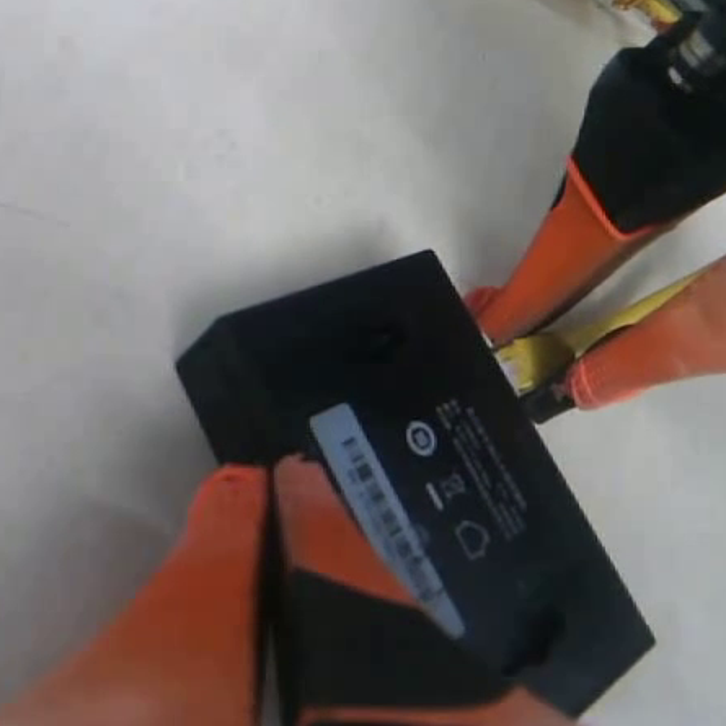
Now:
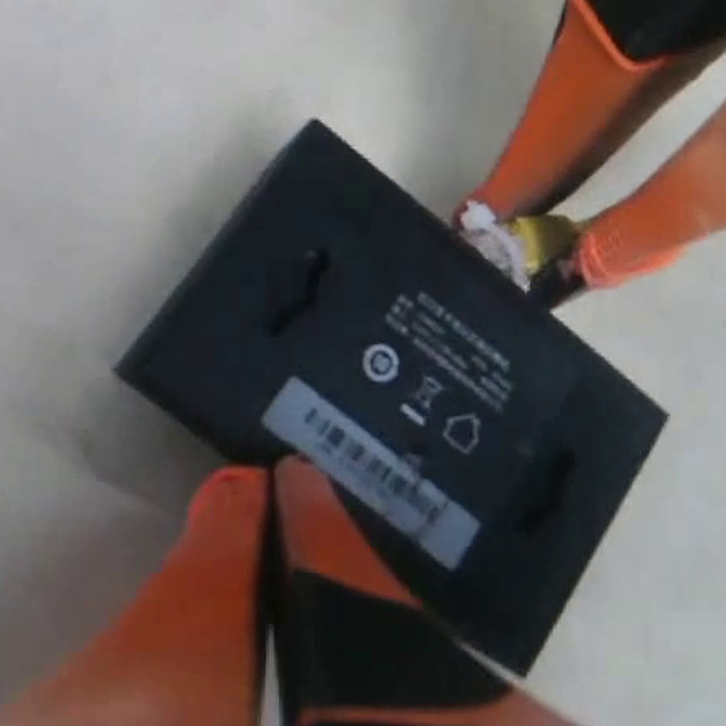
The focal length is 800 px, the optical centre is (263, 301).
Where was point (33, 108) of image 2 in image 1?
[172, 237]
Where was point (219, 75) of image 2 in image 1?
[331, 202]
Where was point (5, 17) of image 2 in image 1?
[146, 152]
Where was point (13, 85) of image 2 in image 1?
[155, 216]
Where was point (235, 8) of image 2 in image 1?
[342, 138]
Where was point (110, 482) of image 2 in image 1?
hidden
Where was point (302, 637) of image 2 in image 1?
on the gripper
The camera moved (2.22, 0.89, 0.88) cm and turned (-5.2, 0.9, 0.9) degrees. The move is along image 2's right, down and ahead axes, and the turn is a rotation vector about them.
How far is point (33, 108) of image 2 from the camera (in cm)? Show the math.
Same point in image 1: (172, 237)
Lens distortion: small
Corrected for the turn = (172, 237) rotated by (5.2, -0.9, -0.9) degrees = (157, 165)
Shift in x = 157 - 33 = 124 px
Pixels from centre = 157 - 263 = -106 px
Depth = (focal length * move right - pixels from centre * move ahead) / shift = (800 * 2.22 - (-106) * 0.88) / 124 = (1776 - (-93.28)) / 124 = 1869.28 / 124 = 15.1 cm
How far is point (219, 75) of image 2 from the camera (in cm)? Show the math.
Same point in image 1: (331, 202)
Lens distortion: small
Corrected for the turn = (331, 202) rotated by (5.2, -0.9, -0.9) degrees = (317, 126)
Shift in x = 317 - 219 = 98 px
Pixels from centre = 317 - 263 = 54 px
Depth = (focal length * move right - pixels from centre * move ahead) / shift = (800 * 2.22 - 54 * 0.88) / 98 = (1776 - 47.52) / 98 = 1728.48 / 98 = 17.6 cm
